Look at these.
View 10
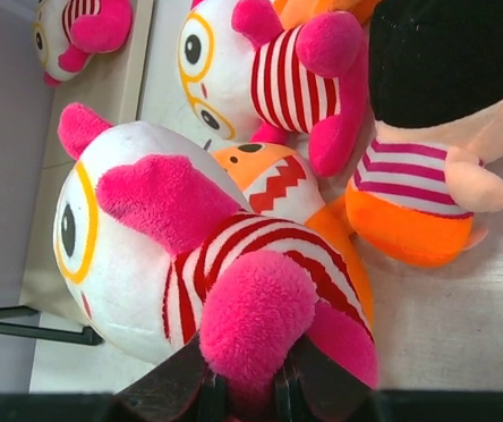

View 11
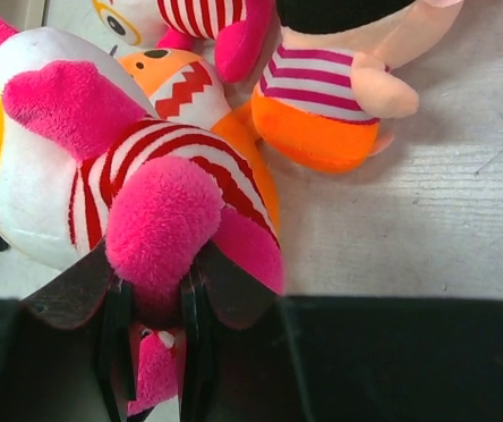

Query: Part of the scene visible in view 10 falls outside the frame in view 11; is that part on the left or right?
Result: left
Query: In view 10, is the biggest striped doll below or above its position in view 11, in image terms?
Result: below
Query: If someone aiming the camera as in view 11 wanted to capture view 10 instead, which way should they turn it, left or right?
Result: left
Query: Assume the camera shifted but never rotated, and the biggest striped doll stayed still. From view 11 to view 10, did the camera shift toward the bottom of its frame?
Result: no
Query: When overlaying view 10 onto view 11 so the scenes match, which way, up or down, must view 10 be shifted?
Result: up
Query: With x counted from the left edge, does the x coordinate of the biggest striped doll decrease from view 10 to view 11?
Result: yes
